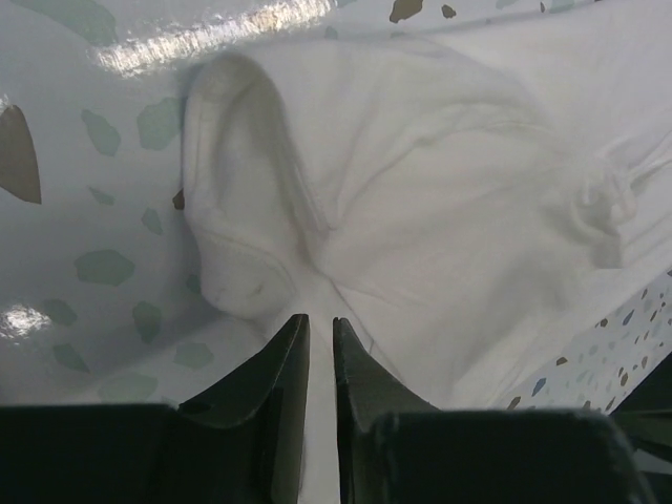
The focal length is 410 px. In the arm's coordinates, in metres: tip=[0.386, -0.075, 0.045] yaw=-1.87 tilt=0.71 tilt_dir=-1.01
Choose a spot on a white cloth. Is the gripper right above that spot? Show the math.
White cloth: pixel (427, 189)
Spot straight below the gripper: (298, 303)
Offset right in the image ≈ 0.076 m
Offset up in the image ≈ 0.037 m
Image right, in the arm's axes = (cos(yaw), sin(yaw)) = (cos(-1.87), sin(-1.87)) = (-0.295, -0.956)
Image up, in the arm's axes = (-sin(yaw), cos(yaw)) = (0.956, -0.295)
Move = offset right × image right + offset up × image up = 0.076 × (-0.295, -0.956) + 0.037 × (0.956, -0.295) = (0.013, -0.084) m
Target = tip + move = (0.386, -0.075) + (0.013, -0.084) = (0.399, -0.159) m
Length of the move = √(0.013² + (-0.084)²) = 0.085 m
Lined up (within 0.02 m)? 0.085 ≥ 0.02, so no
